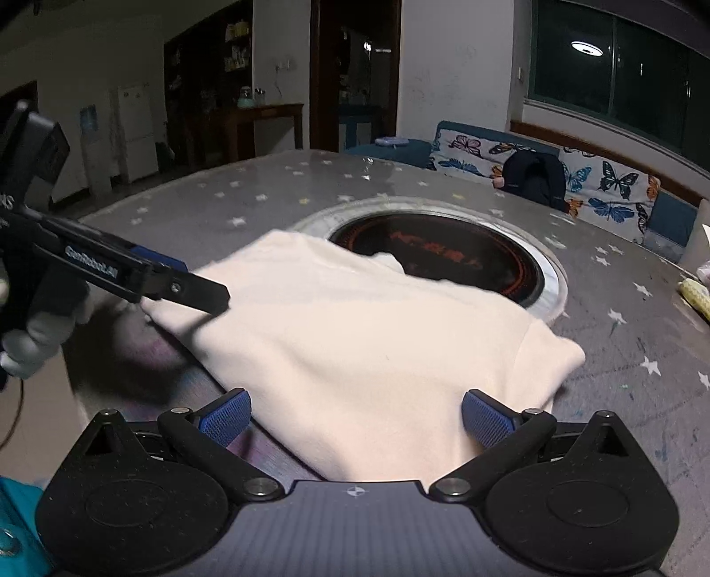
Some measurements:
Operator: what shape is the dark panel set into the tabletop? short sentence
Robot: It's round, with a light ring around it.
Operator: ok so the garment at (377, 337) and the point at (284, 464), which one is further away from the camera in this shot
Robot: The garment at (377, 337)
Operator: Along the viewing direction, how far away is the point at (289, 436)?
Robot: 0.148 metres
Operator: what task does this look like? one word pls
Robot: Folding
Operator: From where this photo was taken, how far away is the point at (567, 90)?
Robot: 1.712 metres
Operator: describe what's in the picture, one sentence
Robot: Two black grippers are at a cream-colored piece of fabric on a grey star-patterned table, with a sofa with butterfly-print cushions in the background.
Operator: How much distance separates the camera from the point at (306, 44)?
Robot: 2.098 metres
